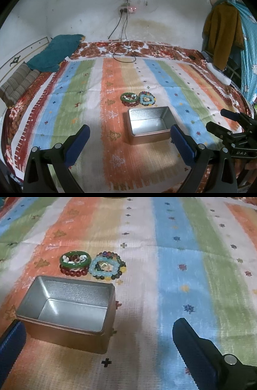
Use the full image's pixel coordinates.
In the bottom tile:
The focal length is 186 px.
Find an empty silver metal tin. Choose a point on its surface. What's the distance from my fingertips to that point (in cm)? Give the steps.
Where the fingertips would meet: pixel (103, 323), depth ≈ 12.9 cm
Empty silver metal tin: pixel (70, 313), depth ≈ 32.9 cm
Forward = object depth − fingertip depth = 32.9 − 12.9 = 20.0 cm
Right of the fingertips ≈ -6.0 cm
Down from the fingertips ≈ 3.8 cm
Distance = √(forward² + right² + down²) = √(20.0² + (-6.0)² + 3.8²) = 21.2 cm
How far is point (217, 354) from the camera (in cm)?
6.9
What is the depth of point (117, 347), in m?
0.280
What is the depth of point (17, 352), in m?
0.092
